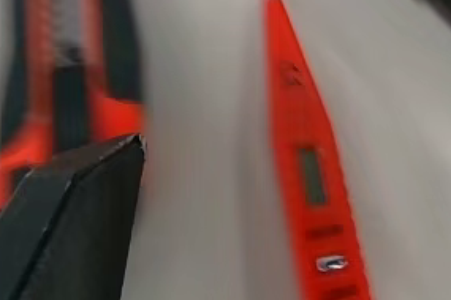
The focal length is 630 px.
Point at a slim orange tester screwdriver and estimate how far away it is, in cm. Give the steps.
Location: (334, 292)
Endpoints: (275, 160), (336, 148)
Size in the image = √((336 − 275)² + (160 − 148)²) = 62 px
True size ≈ 1.6 cm
Depth = focal length × true size / size in the image = 630 × 1.6 / 62 = 16.3 cm
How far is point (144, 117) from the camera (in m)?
0.17
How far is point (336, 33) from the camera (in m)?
0.18
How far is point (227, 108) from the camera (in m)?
0.17
